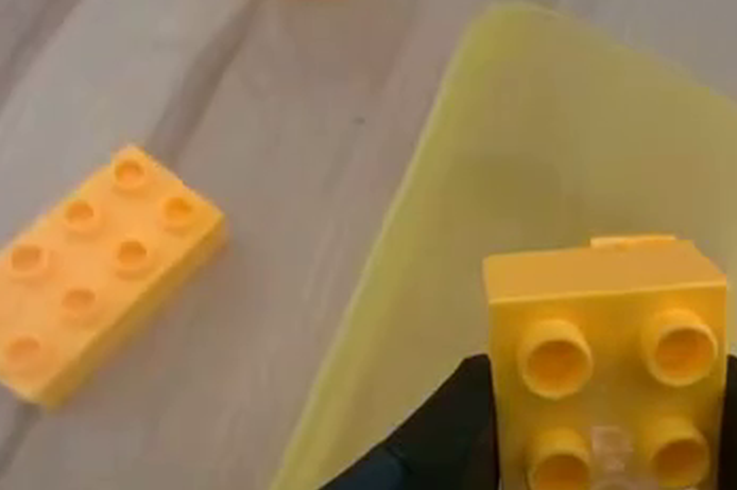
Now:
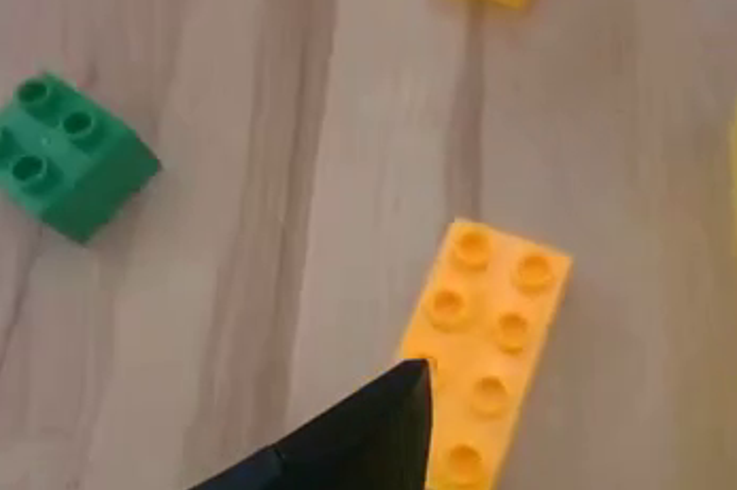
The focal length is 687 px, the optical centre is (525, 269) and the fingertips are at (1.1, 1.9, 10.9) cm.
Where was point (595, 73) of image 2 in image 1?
[350, 72]
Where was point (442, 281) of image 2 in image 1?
[85, 192]
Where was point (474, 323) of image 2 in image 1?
[96, 238]
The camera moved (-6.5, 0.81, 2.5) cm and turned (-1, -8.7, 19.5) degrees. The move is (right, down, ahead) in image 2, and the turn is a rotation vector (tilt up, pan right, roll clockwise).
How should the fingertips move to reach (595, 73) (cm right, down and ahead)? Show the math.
Same point in image 1: (350, 72)
Lens distortion: small
With the camera's turn undone = (350, 72) rotated by (1, 8.7, -19.5) degrees = (400, 116)
Parallax in x = 400 − 595 = -195 px
Pixels from centre = 400 − 525 = -125 px
Depth = (focal length × move right − pixels from centre × move ahead) / parallax = (687 × (-6.5) − (-125) × 2.5) / (-195) = (-4465.5 − (-312.5)) / (-195) = -4153 / (-195) = 21.3 cm
Right of the camera = (x − centre x) × depth / focal length = (595 − 525) × 21.3 / 687 = 2.2 cm
Down from the camera = (y − centre y) × depth / focal length = (73 − 269) × 21.3 / 687 = -6.1 cm
From the fingertips = (right, down, depth) − fingertips = (2.2, -6.1, 21.3) − (1.1, 1.9, 10.9) = (1.1, -8.0, 10.4) cm
Is that point where the fingertips would close? no
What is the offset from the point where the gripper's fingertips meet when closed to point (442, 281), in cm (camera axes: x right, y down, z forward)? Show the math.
Same point in image 1: (85, 192)
Lens distortion: small
With the camera's turn undone = (85, 192) rotated by (1, 8.7, -19.5) degrees = (216, 309)
Parallax in x = 216 − 442 = -226 px
Pixels from centre = 216 − 525 = -309 px
Depth = (focal length × move right − pixels from centre × move ahead) / parallax = (687 × (-6.5) − (-309) × 2.5) / (-226) = (-4465.5 − (-772.5)) / (-226) = -3693 / (-226) = 16.3 cm
Right of the camera = (x − centre x) × depth / focal length = (442 − 525) × 16.3 / 687 = -2.0 cm
Down from the camera = (y − centre y) × depth / focal length = (281 − 269) × 16.3 / 687 = 0.3 cm
From the fingertips = (right, down, depth) − fingertips = (-2.0, 0.3, 16.3) − (1.1, 1.9, 10.9) = (-3.1, -1.6, 5.4) cm
Is that point where the fingertips would close? no
